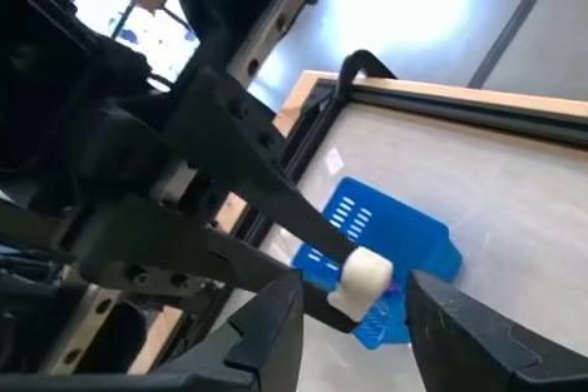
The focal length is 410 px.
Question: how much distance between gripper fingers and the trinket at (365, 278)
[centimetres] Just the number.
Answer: 0.4

